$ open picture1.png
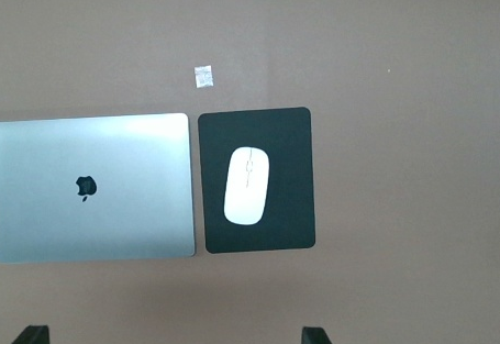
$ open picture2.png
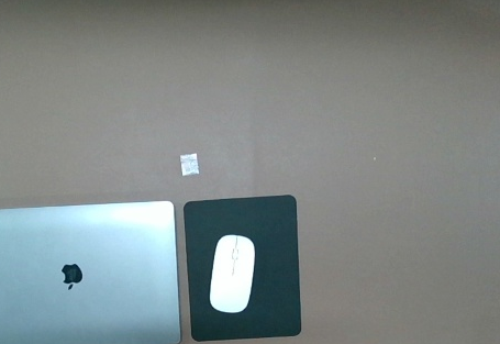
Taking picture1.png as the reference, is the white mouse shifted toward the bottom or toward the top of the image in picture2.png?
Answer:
Toward the bottom.
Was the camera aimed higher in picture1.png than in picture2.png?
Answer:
No.
